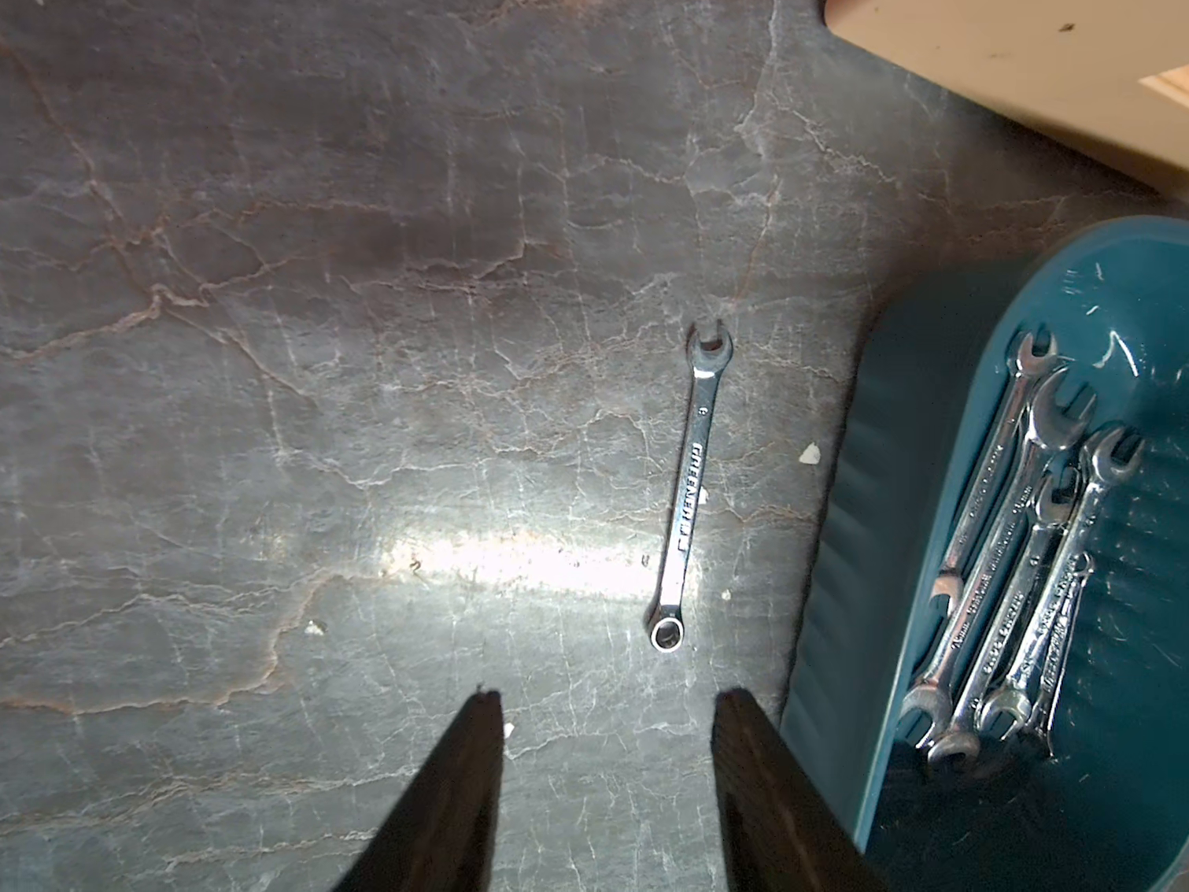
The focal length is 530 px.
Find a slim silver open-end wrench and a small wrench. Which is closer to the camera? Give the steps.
Slim silver open-end wrench: pixel (710, 355), depth: about 19.1 cm
Small wrench: pixel (1031, 365), depth: about 22.0 cm
Depths: 19.1 < 22.0
Closer: slim silver open-end wrench
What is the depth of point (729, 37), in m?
0.172
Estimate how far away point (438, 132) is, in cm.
16.0
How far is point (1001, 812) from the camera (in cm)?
25.2
